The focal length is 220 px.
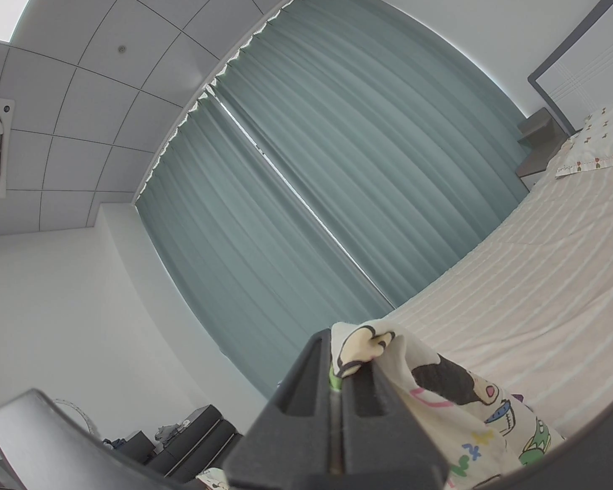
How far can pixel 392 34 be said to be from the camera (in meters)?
1.08

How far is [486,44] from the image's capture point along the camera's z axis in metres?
0.70

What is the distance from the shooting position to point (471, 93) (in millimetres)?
1006

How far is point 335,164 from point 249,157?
0.73m

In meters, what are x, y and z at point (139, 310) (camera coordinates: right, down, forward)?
(-1.626, 0.666, 1.821)

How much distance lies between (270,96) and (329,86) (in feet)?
1.65

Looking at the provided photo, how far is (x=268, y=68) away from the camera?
147.3cm

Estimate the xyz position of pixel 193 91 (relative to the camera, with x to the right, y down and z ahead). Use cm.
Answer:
(-116.6, -146.7, 170.5)

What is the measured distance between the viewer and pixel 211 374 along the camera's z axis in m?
1.87

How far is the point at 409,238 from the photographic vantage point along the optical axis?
52.05 inches

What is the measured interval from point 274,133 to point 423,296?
1.51m

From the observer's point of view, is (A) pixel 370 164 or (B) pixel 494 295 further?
(A) pixel 370 164

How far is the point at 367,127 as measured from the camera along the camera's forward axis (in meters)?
1.30

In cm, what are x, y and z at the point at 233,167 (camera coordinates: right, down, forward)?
(-62.9, -63.8, 171.9)

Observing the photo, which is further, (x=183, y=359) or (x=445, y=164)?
(x=183, y=359)

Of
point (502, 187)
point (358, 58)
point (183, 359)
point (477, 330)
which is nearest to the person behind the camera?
point (477, 330)

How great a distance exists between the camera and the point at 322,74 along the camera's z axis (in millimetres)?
1335

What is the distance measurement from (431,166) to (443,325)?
1.00 meters

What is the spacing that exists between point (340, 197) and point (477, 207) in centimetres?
92.6

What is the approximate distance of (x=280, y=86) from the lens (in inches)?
57.49

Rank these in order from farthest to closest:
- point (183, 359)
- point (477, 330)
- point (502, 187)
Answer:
point (183, 359)
point (502, 187)
point (477, 330)

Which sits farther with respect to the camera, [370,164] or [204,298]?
[204,298]

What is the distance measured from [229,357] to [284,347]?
27.16 inches
